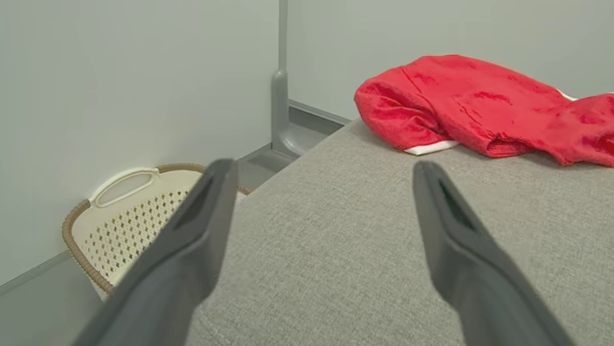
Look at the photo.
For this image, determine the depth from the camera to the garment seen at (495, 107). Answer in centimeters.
about 44.4 cm
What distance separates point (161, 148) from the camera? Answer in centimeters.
about 71.8 cm
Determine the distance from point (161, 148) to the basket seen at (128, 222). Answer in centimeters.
about 13.1 cm
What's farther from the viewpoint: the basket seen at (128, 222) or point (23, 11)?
the basket seen at (128, 222)
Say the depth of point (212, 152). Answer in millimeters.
about 821 mm
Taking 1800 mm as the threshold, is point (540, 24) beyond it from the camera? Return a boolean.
false
